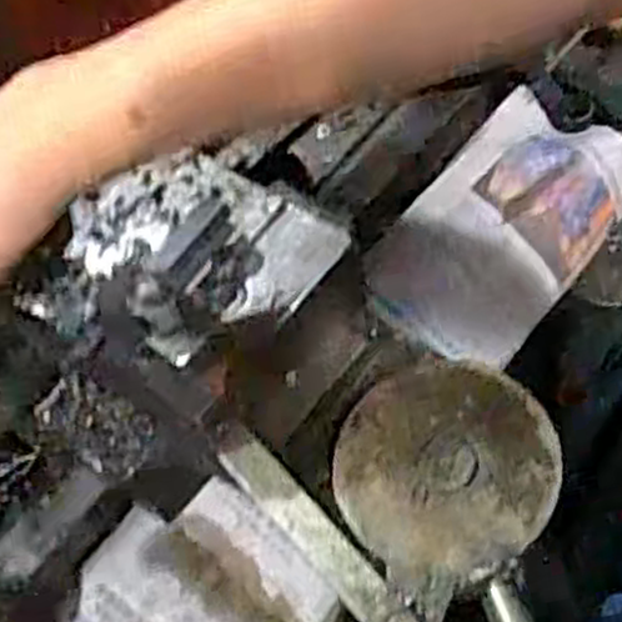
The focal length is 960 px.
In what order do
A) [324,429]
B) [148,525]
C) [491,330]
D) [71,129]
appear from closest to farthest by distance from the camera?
[71,129]
[324,429]
[148,525]
[491,330]

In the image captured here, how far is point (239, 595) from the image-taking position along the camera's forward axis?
573mm

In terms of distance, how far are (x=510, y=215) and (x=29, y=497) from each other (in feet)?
1.214

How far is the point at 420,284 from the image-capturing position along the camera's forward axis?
25.95 inches

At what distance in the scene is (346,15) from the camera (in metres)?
0.356

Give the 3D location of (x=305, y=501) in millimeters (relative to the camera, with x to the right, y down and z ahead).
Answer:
(-2, 83, 415)

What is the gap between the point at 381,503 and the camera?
0.411 meters

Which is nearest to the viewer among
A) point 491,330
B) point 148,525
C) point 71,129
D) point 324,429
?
point 71,129

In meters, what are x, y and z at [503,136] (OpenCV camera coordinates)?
(0.140, -0.123, 0.703)

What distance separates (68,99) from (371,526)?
0.657 ft

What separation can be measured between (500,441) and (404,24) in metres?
0.175

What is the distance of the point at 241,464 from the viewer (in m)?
0.426

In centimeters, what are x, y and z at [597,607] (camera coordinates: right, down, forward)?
(17.3, 17.9, 54.7)

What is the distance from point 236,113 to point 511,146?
368 millimetres

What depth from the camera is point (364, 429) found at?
1.409 ft

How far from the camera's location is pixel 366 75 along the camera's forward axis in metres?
0.371

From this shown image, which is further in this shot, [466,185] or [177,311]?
[466,185]

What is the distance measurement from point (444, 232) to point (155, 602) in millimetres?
307

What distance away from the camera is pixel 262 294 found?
0.448 m

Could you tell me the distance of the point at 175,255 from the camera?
438 millimetres

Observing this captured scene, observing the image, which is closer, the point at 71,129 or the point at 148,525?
the point at 71,129

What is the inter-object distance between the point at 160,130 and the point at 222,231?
0.090 m
